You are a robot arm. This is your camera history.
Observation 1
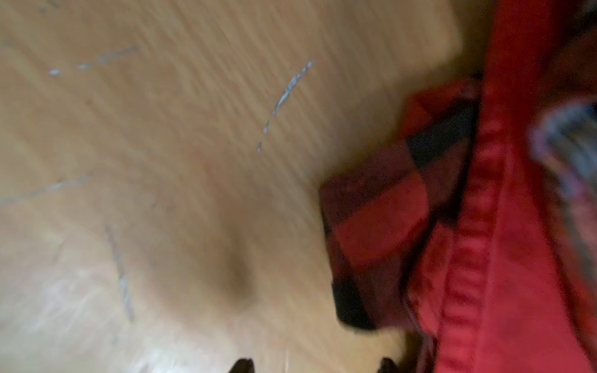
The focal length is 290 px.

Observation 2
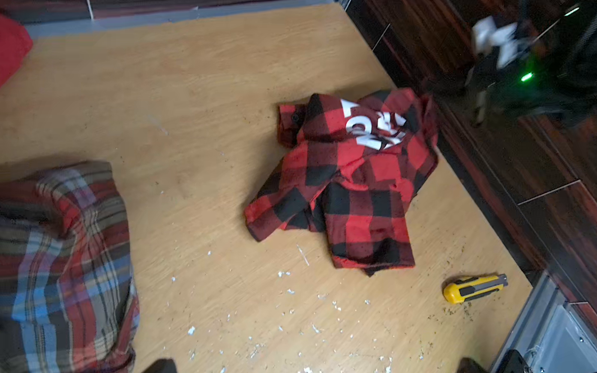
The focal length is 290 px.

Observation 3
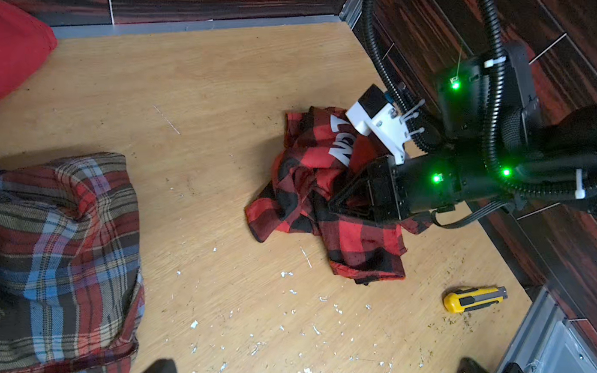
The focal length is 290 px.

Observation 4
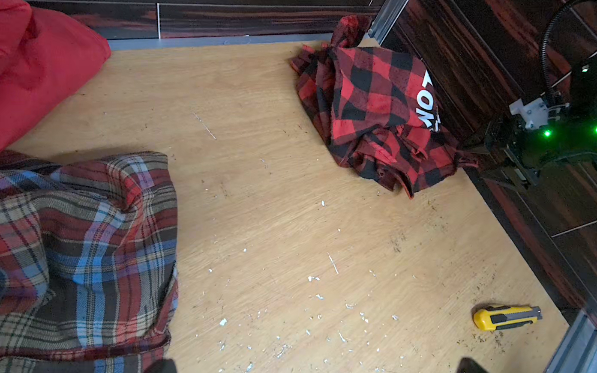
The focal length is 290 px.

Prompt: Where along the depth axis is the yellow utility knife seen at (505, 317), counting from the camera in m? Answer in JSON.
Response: {"value_m": 0.422}

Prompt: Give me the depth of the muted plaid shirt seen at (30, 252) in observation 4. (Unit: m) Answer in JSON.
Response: {"value_m": 0.197}

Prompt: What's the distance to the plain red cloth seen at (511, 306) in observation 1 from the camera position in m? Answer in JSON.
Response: {"value_m": 0.097}

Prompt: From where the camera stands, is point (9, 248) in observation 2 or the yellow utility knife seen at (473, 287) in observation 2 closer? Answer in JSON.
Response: {"value": "point (9, 248) in observation 2"}

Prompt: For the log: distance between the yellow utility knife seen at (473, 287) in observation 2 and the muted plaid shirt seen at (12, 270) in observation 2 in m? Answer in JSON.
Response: {"value_m": 0.555}

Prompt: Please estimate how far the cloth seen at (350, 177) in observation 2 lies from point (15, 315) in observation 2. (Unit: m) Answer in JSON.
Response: {"value_m": 0.344}

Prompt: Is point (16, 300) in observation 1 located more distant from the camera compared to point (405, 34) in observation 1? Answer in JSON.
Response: {"value": false}

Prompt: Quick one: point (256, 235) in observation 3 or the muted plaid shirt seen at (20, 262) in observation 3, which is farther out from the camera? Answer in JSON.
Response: {"value": "point (256, 235) in observation 3"}

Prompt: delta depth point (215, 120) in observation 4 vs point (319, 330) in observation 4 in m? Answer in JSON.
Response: {"value_m": 0.089}

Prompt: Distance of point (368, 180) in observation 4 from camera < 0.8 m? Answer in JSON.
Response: {"value": true}

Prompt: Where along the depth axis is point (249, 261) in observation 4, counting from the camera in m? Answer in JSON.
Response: {"value_m": 0.350}

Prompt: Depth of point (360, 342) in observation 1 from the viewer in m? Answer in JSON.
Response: {"value_m": 0.129}

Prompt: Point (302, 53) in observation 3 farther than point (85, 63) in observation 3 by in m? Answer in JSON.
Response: {"value_m": 0.191}

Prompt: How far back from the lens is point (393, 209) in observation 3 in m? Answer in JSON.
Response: {"value_m": 0.284}

